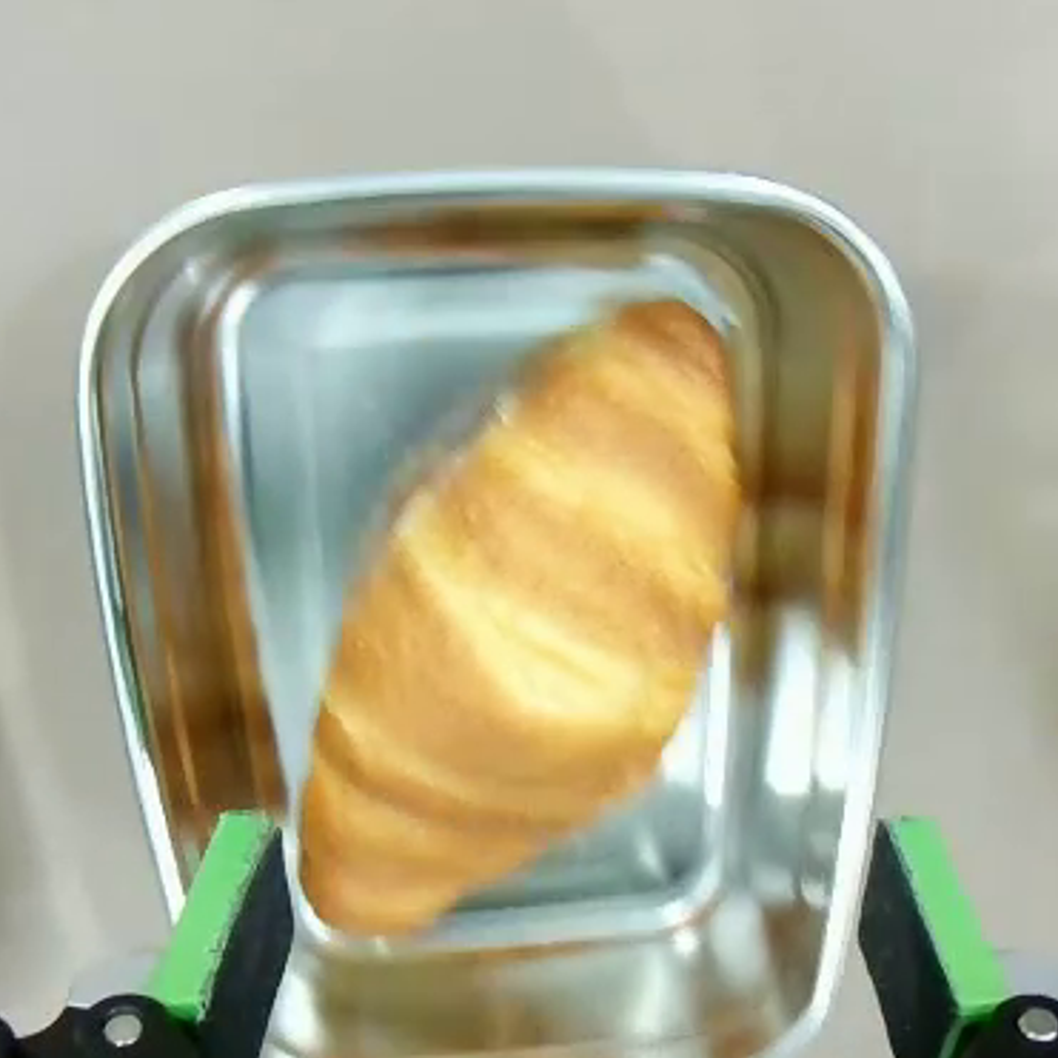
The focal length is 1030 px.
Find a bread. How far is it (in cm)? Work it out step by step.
Pixel: (543, 600)
Opposite edges: (380, 549), (686, 708)
Span in pixels = sqrt((686 - 380)^2 + (708 - 549)^2) = 345 px
Real span: about 6.2 cm
Distance from the camera = focal length * real span / span in pixels = 1030 * 6.2 / 345 = 18.5 cm
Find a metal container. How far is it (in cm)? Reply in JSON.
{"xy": [289, 343], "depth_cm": 19.3}
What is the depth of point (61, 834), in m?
0.222
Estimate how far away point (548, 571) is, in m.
0.169
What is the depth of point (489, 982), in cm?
23.0
